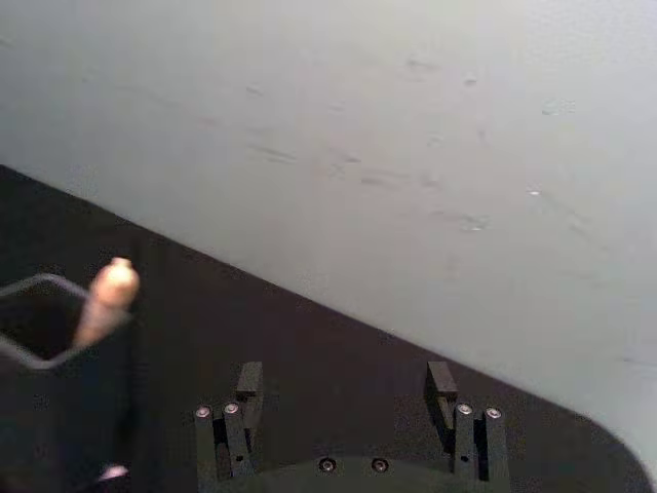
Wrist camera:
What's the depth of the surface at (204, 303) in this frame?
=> 44.0 cm.
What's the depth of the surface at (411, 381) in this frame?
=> 40.7 cm.
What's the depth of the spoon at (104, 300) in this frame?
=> 19.5 cm.
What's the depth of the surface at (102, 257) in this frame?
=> 47.1 cm.
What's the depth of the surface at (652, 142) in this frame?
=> 33.0 cm.
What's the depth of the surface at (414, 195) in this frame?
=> 41.7 cm.
